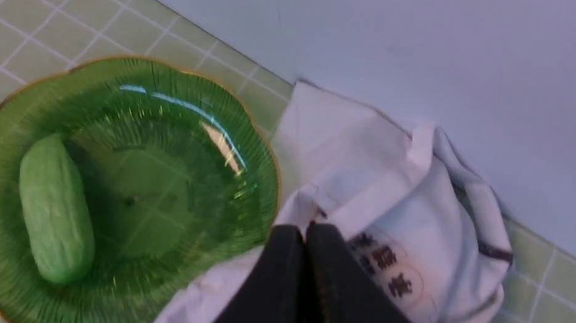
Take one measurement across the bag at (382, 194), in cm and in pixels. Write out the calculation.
Physical size: about 23.8 cm
Edge pixels: (281, 120), (501, 282)
Size in pixels = sqrt((501 - 281)^2 + (282 - 120)^2) = 273 px
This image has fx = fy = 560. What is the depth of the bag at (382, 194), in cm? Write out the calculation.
Depth = focal length * physical size / size in pixels = 560 * 23.8 / 273 = 48.8 cm
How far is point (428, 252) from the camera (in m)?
0.456
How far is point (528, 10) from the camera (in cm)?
32.7
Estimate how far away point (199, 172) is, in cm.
49.9
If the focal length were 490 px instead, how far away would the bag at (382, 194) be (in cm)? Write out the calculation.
Depth = focal length * physical size / size in pixels = 490 * 23.8 / 273 = 42.7 cm
